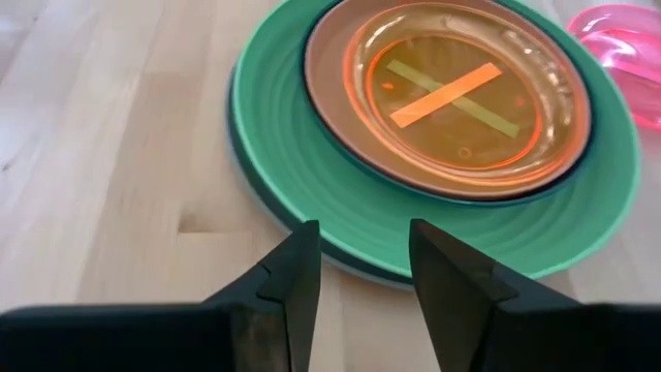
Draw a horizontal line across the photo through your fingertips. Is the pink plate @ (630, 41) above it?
Yes.
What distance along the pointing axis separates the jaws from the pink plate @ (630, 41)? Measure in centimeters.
25.3 cm along the approach axis.
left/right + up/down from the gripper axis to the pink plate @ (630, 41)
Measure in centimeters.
It's 27.7 cm right and 7.3 cm up in the gripper's frame.
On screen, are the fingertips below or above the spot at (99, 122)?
The fingertips appear below the spot at (99, 122) in the shot.
